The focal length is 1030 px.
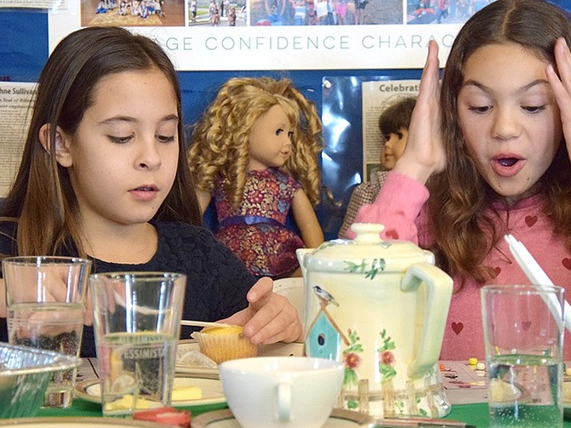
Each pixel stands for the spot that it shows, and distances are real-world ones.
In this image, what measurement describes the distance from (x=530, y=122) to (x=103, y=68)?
0.70 m

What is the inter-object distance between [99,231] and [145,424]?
1044 mm

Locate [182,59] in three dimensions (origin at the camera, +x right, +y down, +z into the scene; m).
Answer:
(-0.24, -0.35, 2.37)

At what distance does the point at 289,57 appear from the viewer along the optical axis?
2376 mm

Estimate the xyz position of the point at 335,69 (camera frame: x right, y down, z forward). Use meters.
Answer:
(0.12, -0.34, 2.39)

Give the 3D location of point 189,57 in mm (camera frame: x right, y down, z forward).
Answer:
(-221, -360, 2371)

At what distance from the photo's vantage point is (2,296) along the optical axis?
1327 mm

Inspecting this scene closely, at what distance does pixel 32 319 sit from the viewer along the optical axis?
1.00 m

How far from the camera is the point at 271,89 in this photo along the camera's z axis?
2.35 m

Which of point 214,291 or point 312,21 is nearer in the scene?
point 214,291

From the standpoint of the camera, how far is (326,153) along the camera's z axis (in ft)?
7.98

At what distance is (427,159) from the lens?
5.54 feet

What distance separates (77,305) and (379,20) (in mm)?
1502

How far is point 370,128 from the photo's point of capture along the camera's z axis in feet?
7.89

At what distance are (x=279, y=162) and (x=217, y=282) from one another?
60cm

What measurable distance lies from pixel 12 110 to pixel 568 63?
1313mm

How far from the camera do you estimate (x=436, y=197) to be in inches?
70.7

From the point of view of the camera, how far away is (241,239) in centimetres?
234

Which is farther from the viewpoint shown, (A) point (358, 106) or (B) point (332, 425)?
(A) point (358, 106)

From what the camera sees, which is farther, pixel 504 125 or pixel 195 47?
pixel 195 47

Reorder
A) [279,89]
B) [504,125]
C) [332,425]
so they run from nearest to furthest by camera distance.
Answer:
[332,425] → [504,125] → [279,89]

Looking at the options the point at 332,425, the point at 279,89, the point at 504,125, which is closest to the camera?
the point at 332,425

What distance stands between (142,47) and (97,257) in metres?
0.38
